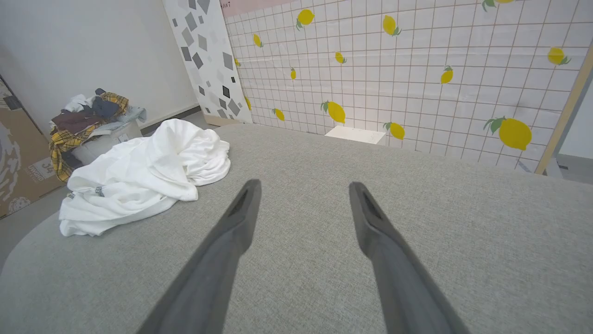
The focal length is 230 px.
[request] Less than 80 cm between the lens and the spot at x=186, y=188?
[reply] yes
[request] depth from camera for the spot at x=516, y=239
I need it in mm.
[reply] Estimated at 194 mm.
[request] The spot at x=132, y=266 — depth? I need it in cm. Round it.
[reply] It's about 23 cm away.
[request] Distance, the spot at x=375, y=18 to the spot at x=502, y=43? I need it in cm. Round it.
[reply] They're about 35 cm apart.
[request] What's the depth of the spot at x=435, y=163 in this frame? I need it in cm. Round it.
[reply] The camera is 32 cm from the spot at x=435, y=163.
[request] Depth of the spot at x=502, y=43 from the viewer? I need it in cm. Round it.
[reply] The depth is 56 cm.
